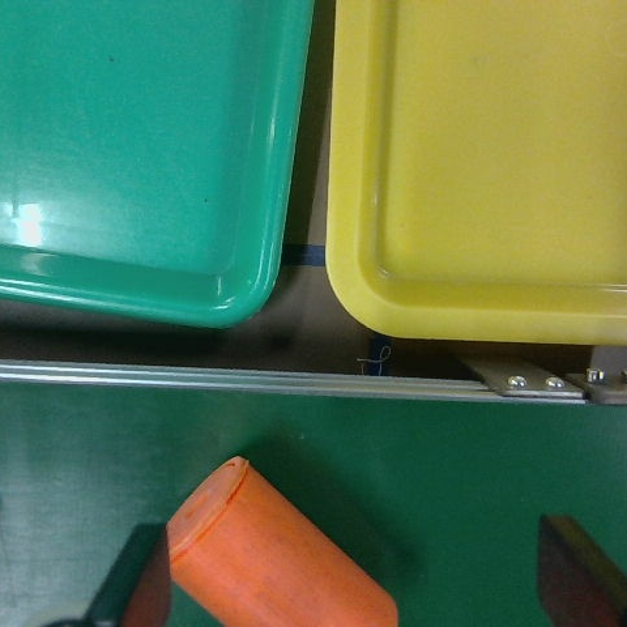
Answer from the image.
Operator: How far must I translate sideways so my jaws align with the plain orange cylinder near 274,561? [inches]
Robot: Roughly 0.8 inches left for the plain orange cylinder near 274,561.
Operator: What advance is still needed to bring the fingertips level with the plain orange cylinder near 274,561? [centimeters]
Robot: Approximately 2.9 centimeters.
